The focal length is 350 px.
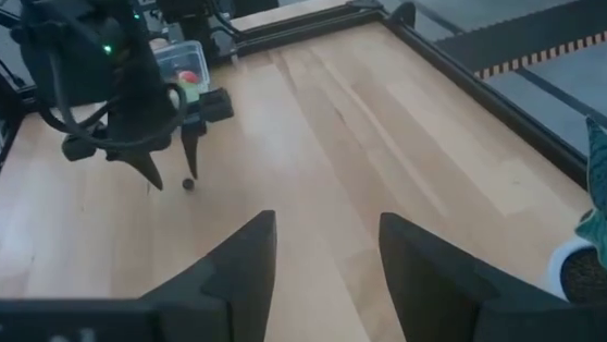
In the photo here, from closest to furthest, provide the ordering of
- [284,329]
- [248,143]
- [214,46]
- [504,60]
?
[284,329] < [248,143] < [214,46] < [504,60]

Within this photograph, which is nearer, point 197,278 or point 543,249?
point 197,278

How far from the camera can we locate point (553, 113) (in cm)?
181.2

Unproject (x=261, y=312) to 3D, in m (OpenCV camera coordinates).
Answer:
(-0.010, 0.033, 0.084)

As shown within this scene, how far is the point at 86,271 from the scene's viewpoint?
39.6cm

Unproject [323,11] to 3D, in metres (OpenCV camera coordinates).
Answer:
(0.044, -0.352, 0.782)

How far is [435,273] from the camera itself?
0.072 meters

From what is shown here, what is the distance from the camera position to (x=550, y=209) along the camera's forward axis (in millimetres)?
383

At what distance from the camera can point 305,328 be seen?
32.7cm

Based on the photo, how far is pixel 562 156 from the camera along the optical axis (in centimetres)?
41.4

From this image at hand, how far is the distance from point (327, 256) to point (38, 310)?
1.165ft

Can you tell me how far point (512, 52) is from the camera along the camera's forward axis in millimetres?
2160

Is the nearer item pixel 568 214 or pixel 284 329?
pixel 284 329

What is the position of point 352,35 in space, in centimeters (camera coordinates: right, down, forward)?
(10.0, -27.5, 72.1)

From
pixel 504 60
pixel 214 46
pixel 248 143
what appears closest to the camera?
pixel 248 143

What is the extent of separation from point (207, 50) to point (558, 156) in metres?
0.588

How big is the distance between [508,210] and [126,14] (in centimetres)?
43.4

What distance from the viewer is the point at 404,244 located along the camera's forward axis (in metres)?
0.086

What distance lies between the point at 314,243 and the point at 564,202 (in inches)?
10.87

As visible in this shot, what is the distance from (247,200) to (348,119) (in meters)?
0.200

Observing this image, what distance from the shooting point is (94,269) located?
397mm

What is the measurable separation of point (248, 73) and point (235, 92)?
0.204ft

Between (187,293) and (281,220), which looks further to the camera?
(281,220)
